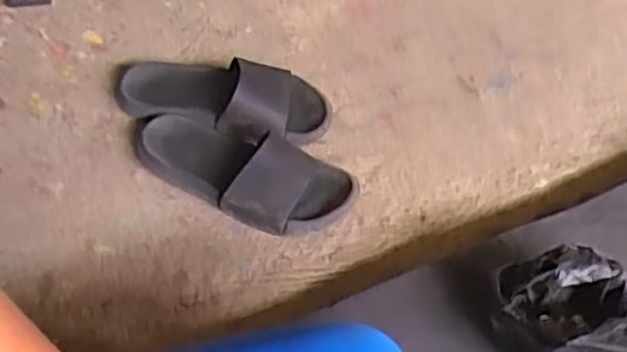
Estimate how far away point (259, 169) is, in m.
0.860
